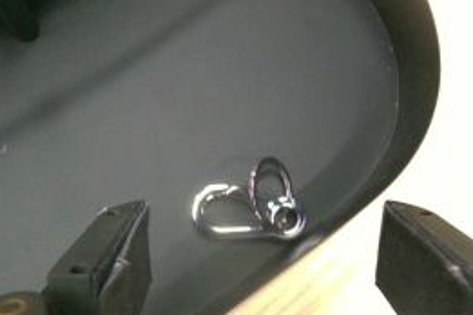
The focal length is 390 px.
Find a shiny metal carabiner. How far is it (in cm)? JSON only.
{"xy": [281, 214], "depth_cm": 17.5}
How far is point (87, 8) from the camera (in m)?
0.176
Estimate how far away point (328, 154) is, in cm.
18.2
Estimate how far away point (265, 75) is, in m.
0.183
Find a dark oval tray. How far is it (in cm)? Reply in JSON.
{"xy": [174, 82], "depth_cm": 17.7}
